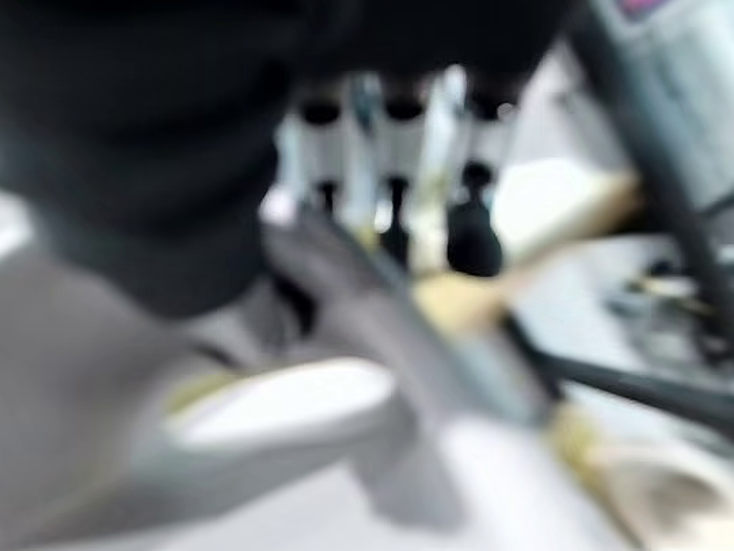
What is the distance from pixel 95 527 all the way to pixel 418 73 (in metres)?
0.175

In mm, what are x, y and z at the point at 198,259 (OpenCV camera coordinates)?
(-38, -3, 97)

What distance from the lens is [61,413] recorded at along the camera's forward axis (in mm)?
139

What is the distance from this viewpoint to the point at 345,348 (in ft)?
0.453

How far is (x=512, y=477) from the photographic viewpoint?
11.3 centimetres

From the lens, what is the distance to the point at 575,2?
7.5cm

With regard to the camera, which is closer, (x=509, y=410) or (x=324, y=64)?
(x=324, y=64)

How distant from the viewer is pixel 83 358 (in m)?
0.137

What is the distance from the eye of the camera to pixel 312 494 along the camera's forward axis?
15.7 centimetres

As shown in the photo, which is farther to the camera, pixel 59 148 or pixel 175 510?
pixel 175 510

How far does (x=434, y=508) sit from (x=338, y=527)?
0.038 m

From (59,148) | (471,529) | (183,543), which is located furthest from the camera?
(183,543)

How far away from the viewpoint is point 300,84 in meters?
0.077

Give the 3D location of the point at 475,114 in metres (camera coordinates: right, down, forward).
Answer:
(0.026, -0.039, 0.104)

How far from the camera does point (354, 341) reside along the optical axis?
134 millimetres

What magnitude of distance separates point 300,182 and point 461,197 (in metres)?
0.081

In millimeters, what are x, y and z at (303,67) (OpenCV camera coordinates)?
(-10, -34, 71)

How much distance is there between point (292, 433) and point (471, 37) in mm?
128

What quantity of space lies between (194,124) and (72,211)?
2.6 centimetres

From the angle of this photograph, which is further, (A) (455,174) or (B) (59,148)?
(A) (455,174)

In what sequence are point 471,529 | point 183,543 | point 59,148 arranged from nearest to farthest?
1. point 59,148
2. point 471,529
3. point 183,543

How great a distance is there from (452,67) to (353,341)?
82 mm

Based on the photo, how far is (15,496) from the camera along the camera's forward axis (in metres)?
0.137
